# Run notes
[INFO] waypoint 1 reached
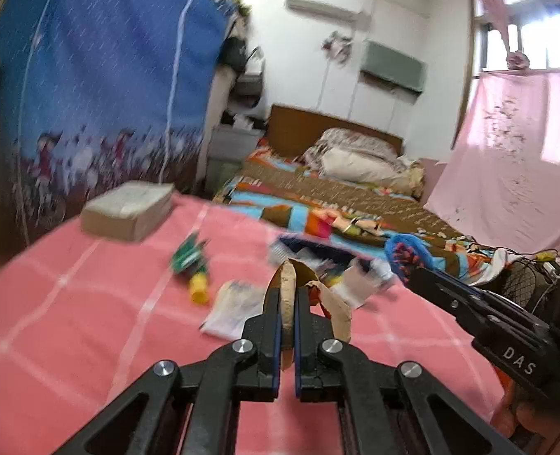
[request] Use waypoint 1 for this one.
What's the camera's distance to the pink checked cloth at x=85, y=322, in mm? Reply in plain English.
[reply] The distance between the lens and the pink checked cloth at x=85, y=322 is 147 mm.
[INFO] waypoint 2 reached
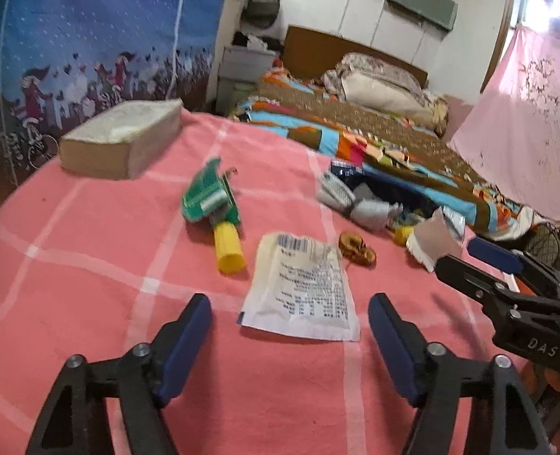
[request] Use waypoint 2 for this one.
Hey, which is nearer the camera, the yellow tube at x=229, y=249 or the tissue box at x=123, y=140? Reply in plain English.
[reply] Of the yellow tube at x=229, y=249 and the tissue box at x=123, y=140, the one in front from the camera's view is the yellow tube.
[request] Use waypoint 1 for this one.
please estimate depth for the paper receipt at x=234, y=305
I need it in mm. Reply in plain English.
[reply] The range from the camera to the paper receipt at x=234, y=305 is 203 mm.
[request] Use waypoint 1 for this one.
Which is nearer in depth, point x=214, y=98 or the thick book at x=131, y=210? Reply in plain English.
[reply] Comparing point x=214, y=98 and the thick book at x=131, y=210, the smaller distance from the camera belongs to the thick book at x=131, y=210.
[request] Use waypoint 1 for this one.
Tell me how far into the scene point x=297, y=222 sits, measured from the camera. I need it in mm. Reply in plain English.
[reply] Point x=297, y=222 sits 639 mm from the camera.
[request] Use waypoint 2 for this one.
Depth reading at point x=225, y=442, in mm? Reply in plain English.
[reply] Point x=225, y=442 is at a depth of 77 mm.
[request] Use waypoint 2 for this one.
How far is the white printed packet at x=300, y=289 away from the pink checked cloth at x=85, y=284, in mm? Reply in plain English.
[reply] The direct distance between the white printed packet at x=300, y=289 and the pink checked cloth at x=85, y=284 works out to 120 mm.
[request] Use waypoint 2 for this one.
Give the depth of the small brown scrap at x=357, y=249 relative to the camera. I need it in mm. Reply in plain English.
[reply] The scene depth at the small brown scrap at x=357, y=249 is 168 mm.
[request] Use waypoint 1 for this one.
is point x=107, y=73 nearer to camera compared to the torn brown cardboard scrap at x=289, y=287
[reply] no
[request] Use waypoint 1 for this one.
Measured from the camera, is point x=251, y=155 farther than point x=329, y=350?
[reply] yes
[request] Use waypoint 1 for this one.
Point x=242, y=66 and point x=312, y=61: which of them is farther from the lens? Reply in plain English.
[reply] Between point x=242, y=66 and point x=312, y=61, the object deeper in the scene is point x=312, y=61.
